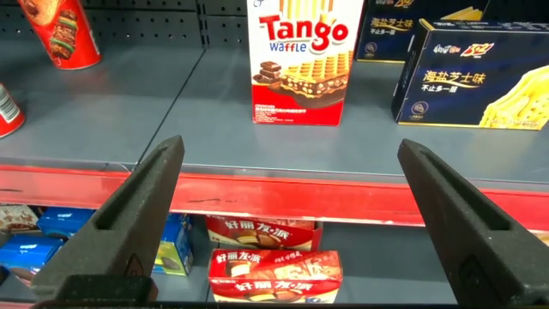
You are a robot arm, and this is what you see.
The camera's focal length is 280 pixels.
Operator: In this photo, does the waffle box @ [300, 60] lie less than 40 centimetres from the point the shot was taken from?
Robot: yes
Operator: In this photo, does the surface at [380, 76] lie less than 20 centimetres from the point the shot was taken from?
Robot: no
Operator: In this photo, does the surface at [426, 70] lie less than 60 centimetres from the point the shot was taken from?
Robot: yes
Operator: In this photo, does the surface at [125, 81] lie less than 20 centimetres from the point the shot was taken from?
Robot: no
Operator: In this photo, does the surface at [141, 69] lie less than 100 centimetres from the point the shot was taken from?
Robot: yes
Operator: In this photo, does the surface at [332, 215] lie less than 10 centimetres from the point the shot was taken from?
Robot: no
